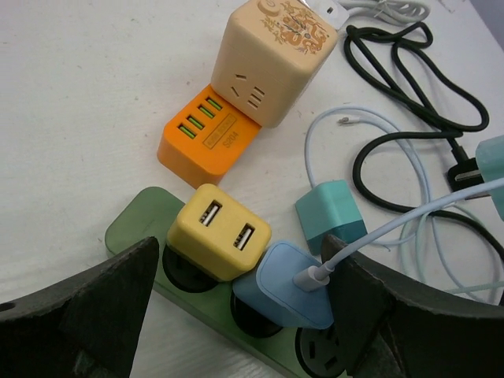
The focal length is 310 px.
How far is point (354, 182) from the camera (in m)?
0.267
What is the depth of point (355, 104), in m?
0.316
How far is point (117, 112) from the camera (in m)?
0.216
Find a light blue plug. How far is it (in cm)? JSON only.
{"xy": [266, 289], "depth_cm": 13.5}
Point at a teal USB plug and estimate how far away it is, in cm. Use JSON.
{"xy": [327, 210], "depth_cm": 20.6}
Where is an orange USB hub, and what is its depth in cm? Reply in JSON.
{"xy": [205, 138], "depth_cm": 20.0}
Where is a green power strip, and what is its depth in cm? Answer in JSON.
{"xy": [151, 213], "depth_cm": 17.2}
